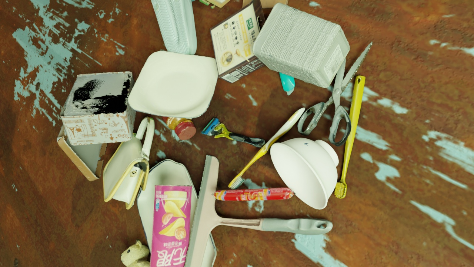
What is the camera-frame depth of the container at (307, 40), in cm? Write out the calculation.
Edge pixels: (260, 30), (343, 61)
Physical size parallel to the image plane: about 14.0 cm
Apparent size = sqrt((343 - 260)^2 + (61 - 30)^2) = 89 px
Focal length: about 340 px
Distance from the camera = focal length * physical size / apparent size = 340 * 14.0 / 89 = 53.5 cm
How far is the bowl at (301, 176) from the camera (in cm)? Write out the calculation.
Edge pixels: (317, 140), (317, 209)
Physical size parallel to the image plane: about 10.4 cm
Apparent size = 209 - 140 = 69 px
Distance from the camera = focal length * physical size / apparent size = 340 * 10.4 / 69 = 51.2 cm
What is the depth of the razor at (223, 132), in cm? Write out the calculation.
Edge pixels: (206, 125), (265, 143)
Physical size parallel to the image plane: about 11.6 cm
Apparent size = sqrt((265 - 206)^2 + (143 - 125)^2) = 62 px
Distance from the camera = focal length * physical size / apparent size = 340 * 11.6 / 62 = 63.6 cm
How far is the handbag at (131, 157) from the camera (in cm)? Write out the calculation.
Edge pixels: (146, 116), (127, 209)
Physical size parallel to the image plane: about 20.3 cm
Apparent size = sqrt((146 - 127)^2 + (209 - 116)^2) = 95 px
Distance from the camera = focal length * physical size / apparent size = 340 * 20.3 / 95 = 72.7 cm
